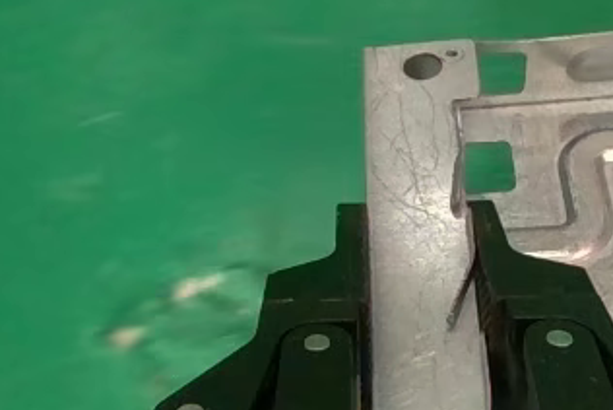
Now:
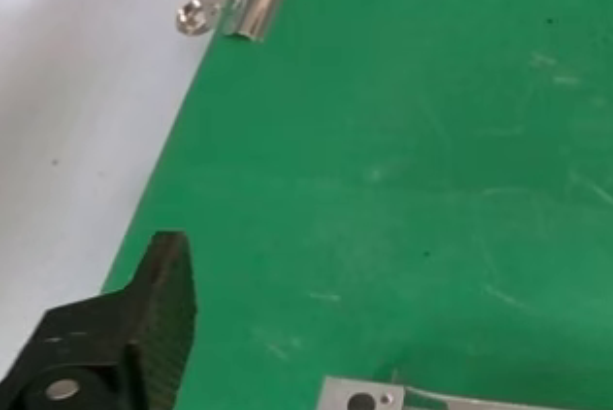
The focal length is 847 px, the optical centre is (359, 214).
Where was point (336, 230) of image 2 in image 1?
[94, 40]
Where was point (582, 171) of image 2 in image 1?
out of view
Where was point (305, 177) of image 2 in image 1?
out of view
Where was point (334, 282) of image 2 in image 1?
[111, 98]
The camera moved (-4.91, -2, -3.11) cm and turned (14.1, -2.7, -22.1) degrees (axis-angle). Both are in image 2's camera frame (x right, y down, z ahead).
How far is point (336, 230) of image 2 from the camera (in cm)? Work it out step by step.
Match in image 1: (94, 40)
Lens distortion: small
Corrected for the turn = (94, 40) rotated by (-14.1, 2.7, 22.1) degrees = (186, 171)
Disparity in x = 186 - 336 = -150 px
Pixels from centre = 186 - 359 = -173 px
Depth = (focal length × move right - pixels from centre × move ahead) / disparity = (847 × (-4.91) - (-173) × (-3.11)) / (-150) = (-4158.77 - 538.03) / (-150) = -4696.8 / (-150) = 31.3 cm
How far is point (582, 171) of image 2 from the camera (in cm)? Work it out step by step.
Match in image 1: out of view, so can't triangulate
Depth ≈ 30.9 cm
